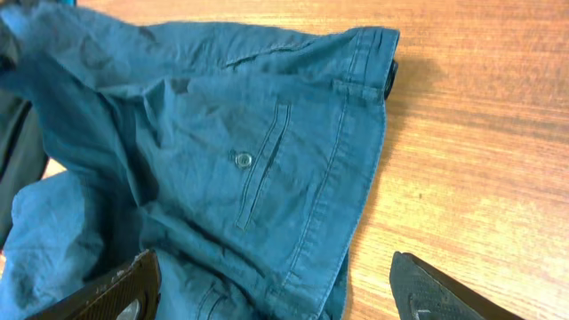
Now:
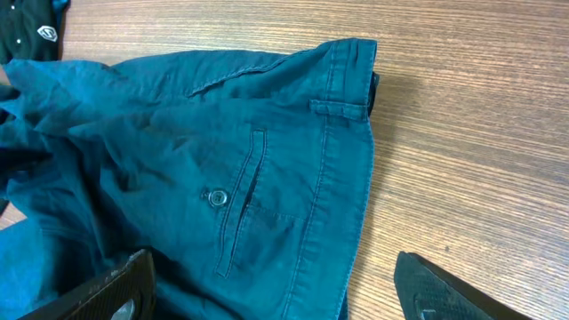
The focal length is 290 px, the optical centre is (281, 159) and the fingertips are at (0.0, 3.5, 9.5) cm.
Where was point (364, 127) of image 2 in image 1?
[380, 108]
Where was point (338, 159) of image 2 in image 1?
[352, 135]
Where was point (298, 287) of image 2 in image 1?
[306, 243]
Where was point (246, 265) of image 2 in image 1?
[263, 221]
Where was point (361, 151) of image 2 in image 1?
[374, 130]
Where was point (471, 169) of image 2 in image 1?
[468, 132]
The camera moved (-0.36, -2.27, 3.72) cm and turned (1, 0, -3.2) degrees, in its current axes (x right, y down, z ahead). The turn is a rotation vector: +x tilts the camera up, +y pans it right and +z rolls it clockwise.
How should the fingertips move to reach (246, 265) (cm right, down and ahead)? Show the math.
In image 1: (263, 221)
Lens distortion: small
Without the rotation = (263, 221) rotated by (-1, 0, 3.2) degrees = (259, 225)
Disparity in y = 225 - 265 = -40 px
Pixels from centre = 225 - 159 = 66 px
Depth = (focal length * move down - pixels from centre * move ahead) / disparity = (290 * (-2.27) - 66 * 3.72) / (-40) = (-658.3 - 245.52) / (-40) = -903.82 / (-40) = 22.6 cm
Right of the camera = (x - centre x) * depth / focal length = (246 - 281) * 22.6 / 290 = -2.7 cm
Down from the camera = (y - centre y) * depth / focal length = (265 - 159) * 22.6 / 290 = 8.3 cm
From the fingertips = (right, down, depth) - fingertips = (-2.7, 8.3, 22.6) - (0.0, 3.5, 9.5) = (-2.7, 4.8, 13.1) cm
Between the fingers? no
